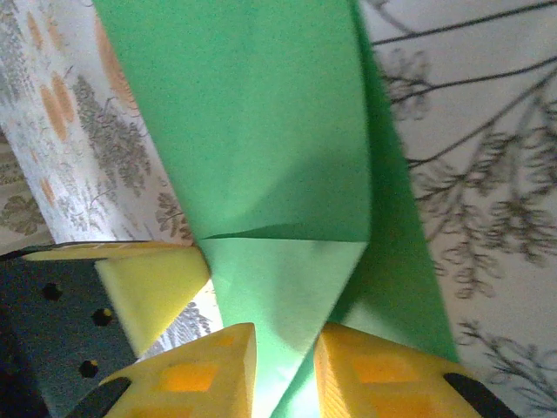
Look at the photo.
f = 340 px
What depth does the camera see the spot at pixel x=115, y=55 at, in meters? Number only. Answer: 0.131
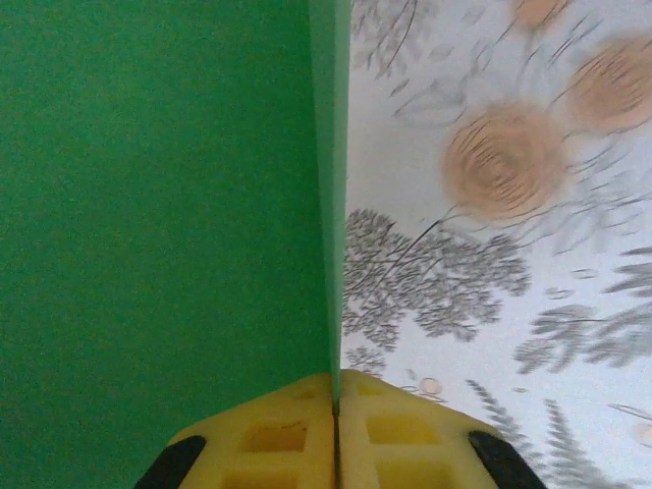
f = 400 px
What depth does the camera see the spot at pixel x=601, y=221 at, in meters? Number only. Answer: 0.131
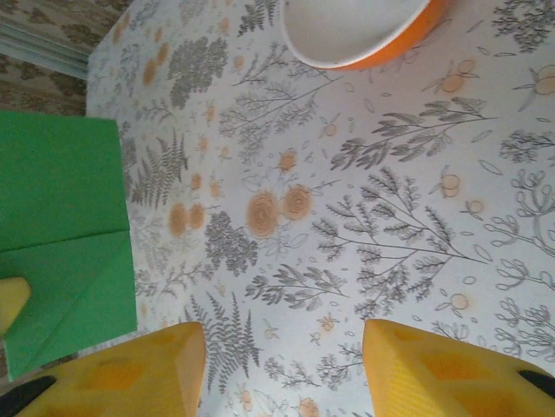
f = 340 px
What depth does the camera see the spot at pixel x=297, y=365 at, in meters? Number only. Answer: 0.270
